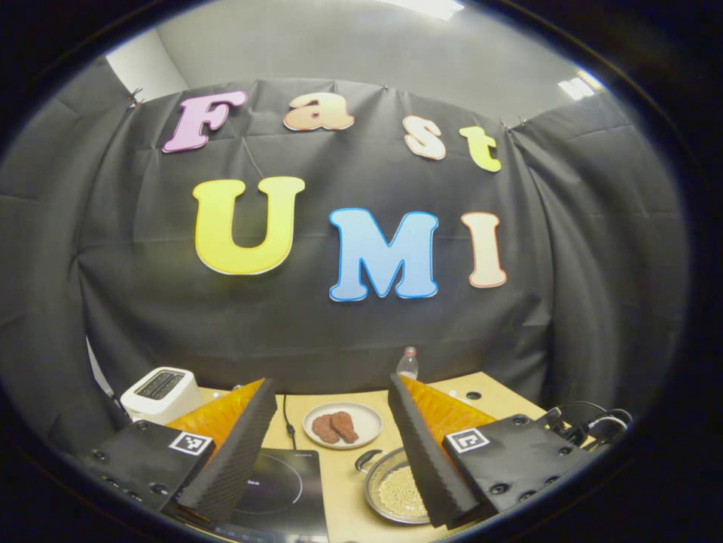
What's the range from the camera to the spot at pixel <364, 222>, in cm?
72.9
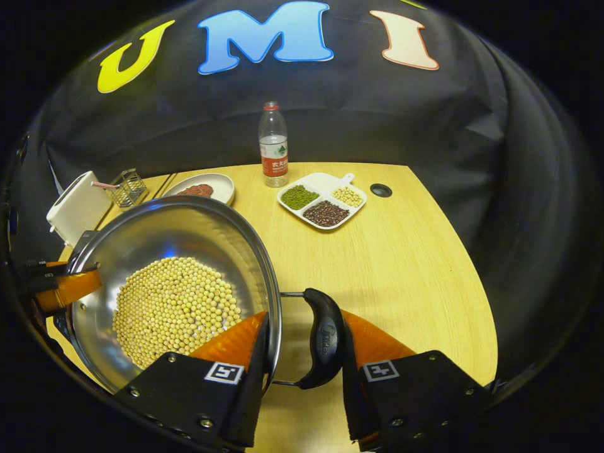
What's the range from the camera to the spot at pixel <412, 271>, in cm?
29.3
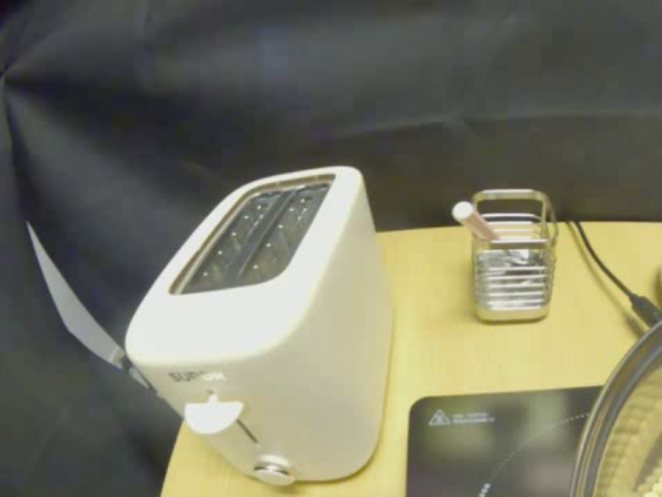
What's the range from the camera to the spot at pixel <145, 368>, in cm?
23.9
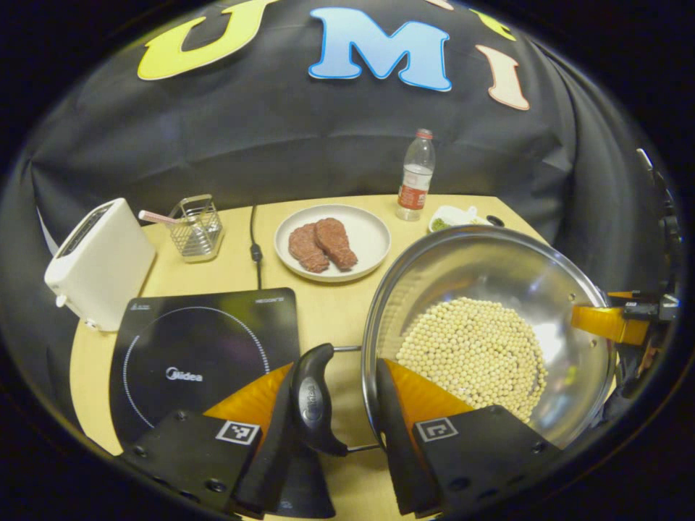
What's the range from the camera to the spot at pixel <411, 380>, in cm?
11.1
